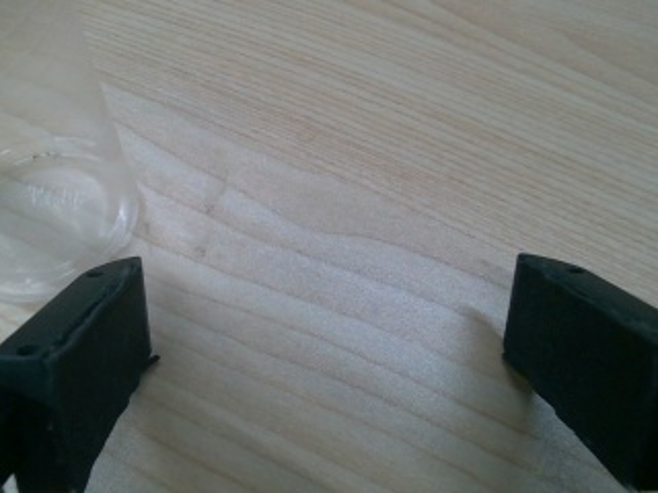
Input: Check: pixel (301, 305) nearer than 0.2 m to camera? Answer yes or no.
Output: yes
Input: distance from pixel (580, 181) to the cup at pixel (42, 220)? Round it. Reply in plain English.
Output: The actual distance between pixel (580, 181) and the cup at pixel (42, 220) is close to 0.15 m.
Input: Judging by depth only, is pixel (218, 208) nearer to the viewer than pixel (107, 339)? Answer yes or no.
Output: no
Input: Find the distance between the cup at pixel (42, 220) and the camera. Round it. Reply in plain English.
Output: From the look of it, the cup at pixel (42, 220) is 0.11 m from the camera.
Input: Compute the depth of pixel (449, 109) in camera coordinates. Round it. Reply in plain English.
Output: Along the camera's viewing axis, pixel (449, 109) is 0.14 m out.
